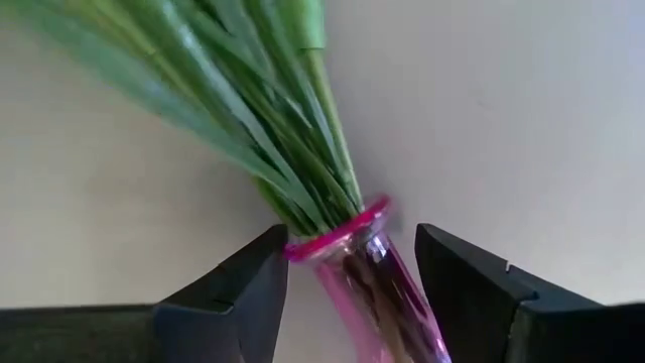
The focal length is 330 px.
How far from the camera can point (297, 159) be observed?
0.097 metres

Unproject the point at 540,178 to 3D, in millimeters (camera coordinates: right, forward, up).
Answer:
(80, 122, 1)

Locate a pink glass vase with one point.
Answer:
[378, 292]

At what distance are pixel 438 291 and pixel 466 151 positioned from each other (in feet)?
0.173

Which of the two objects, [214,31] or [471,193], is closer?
[214,31]

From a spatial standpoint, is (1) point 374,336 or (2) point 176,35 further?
(1) point 374,336

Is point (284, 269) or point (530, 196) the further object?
point (530, 196)

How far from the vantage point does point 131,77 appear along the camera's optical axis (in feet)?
0.298

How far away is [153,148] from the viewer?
3.93 inches

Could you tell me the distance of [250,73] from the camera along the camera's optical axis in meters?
0.092

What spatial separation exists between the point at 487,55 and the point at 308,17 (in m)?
0.062

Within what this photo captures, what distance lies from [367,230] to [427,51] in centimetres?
6.2

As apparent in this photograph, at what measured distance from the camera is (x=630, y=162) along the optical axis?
125 mm

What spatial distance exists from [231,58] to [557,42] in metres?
0.110

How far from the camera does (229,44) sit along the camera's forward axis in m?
0.089

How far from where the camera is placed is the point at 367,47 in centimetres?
10.5

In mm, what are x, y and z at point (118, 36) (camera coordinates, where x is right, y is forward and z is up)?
(-57, 87, 39)

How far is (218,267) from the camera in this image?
0.238 ft
